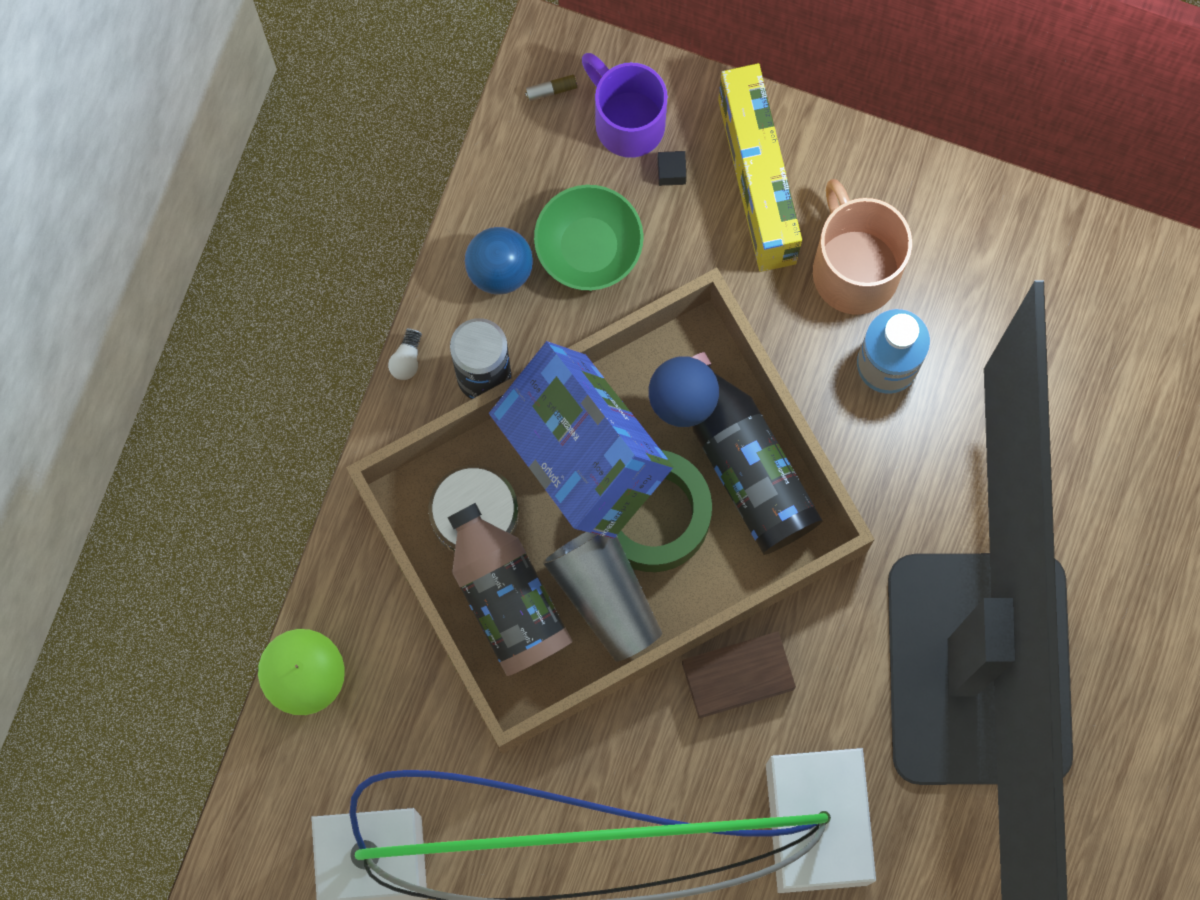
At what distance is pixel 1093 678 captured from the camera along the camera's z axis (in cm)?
277.8

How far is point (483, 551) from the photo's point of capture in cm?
270.4

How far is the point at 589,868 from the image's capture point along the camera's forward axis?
108.03 inches

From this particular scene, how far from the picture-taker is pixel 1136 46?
9.185 ft

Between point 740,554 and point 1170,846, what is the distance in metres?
0.489

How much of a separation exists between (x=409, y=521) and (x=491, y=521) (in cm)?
8.8

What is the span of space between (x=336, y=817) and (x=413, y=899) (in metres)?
0.136

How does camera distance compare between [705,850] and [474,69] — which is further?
[474,69]

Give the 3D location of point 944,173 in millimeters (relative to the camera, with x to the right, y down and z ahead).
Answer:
(339, -272, 2875)

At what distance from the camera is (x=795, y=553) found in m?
2.799

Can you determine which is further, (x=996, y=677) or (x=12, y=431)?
(x=12, y=431)

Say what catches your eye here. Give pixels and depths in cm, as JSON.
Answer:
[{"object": "bulb", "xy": [406, 356], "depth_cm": 281.2}]

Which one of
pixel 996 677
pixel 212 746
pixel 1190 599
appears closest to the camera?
pixel 996 677

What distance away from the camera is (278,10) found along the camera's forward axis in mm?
3551

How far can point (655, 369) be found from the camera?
283.4cm

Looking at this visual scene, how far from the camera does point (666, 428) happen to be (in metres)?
2.823

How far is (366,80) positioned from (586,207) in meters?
0.758

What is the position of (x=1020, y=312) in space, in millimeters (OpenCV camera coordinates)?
(355, -116, 2463)
